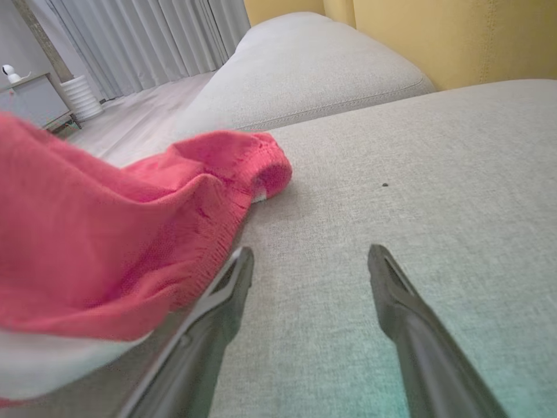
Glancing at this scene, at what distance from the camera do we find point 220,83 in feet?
2.489

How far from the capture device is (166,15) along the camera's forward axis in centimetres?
323.0

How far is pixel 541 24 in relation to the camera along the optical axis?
38.4 centimetres

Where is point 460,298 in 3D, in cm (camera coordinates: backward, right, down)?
(-12.4, 8.6, 4.2)

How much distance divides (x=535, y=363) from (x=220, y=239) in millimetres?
166

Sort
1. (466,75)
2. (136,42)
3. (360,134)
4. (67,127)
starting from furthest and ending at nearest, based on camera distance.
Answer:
(136,42) → (67,127) → (466,75) → (360,134)

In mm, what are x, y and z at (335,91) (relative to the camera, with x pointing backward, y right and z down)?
(-530, 105, -214)

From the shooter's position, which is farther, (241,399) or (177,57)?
(177,57)

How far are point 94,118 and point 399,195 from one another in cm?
348.5

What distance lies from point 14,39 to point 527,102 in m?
3.780

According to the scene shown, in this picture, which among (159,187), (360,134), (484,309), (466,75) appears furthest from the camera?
(466,75)

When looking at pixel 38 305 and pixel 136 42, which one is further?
pixel 136 42

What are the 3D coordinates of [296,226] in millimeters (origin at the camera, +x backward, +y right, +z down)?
(-191, 12, 12)

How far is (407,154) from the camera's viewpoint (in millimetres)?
228

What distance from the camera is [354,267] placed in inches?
6.03

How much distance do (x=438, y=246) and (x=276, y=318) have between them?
0.097 metres

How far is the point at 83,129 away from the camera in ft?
8.972

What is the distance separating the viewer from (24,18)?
2678 mm

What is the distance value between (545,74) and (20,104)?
9.785 ft

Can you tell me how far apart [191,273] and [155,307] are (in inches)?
1.10

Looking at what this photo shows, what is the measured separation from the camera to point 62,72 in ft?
9.614

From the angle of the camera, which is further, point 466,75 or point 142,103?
point 142,103

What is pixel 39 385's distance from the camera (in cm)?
11.1
